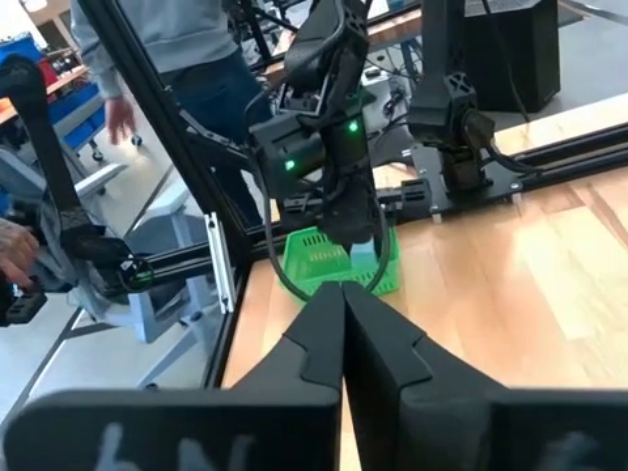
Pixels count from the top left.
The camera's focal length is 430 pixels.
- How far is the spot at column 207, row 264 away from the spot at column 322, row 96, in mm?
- About 394 mm
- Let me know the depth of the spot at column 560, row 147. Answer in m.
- About 0.604 m
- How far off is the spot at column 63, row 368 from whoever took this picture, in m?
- About 2.029 m
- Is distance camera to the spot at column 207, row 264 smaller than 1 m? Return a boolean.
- True
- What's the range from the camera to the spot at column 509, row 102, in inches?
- About 92.4 in
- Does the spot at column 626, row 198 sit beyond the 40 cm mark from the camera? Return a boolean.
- True
